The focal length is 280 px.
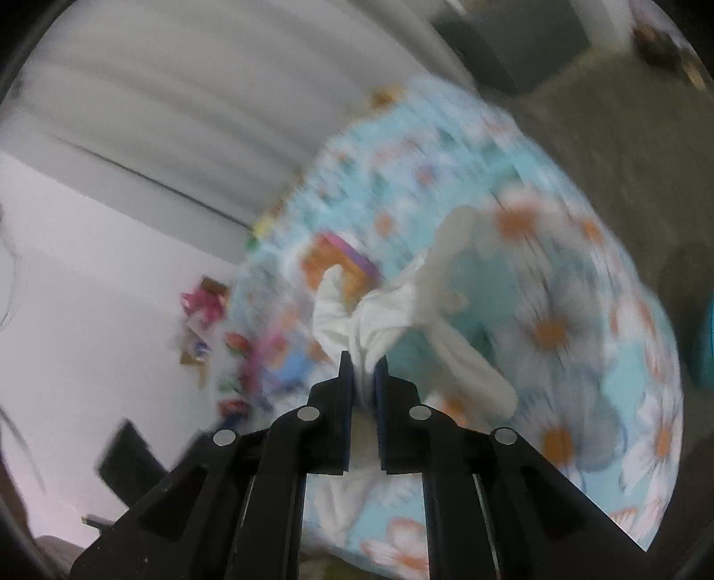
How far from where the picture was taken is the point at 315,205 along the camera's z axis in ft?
1.163

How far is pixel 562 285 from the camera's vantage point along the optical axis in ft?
0.366

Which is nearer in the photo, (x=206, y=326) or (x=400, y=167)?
(x=400, y=167)

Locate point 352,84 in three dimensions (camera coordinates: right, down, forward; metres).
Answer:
(-0.047, -0.866, 0.899)

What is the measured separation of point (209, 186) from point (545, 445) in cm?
147.0

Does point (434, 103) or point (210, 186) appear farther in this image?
point (210, 186)

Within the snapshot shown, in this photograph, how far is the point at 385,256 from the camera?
21.4 centimetres

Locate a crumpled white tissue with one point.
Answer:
(379, 307)

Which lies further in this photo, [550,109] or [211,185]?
[211,185]

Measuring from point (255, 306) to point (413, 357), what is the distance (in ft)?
1.074

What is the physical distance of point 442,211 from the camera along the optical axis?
7.36 inches

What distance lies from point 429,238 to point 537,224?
7.7 centimetres

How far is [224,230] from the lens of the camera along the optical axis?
48.42 inches

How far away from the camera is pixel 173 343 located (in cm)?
129.3

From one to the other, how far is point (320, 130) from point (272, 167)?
0.289 m

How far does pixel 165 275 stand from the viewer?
1.102 meters

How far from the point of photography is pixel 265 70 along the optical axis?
30.87 inches

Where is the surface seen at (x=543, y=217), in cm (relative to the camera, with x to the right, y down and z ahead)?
(10.1, -4.4, 12.8)
